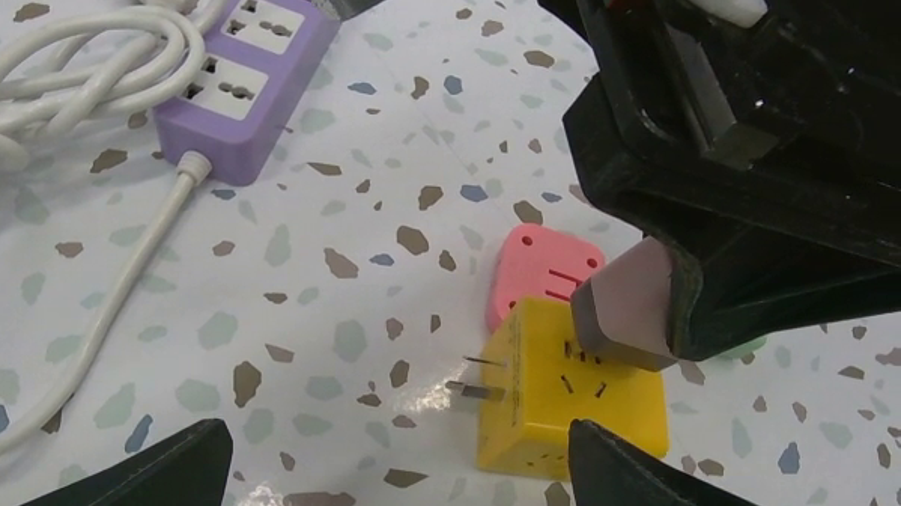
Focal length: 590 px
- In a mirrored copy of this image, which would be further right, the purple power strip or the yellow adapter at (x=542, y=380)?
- the purple power strip
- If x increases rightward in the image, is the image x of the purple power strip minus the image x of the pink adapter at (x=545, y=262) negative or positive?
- negative
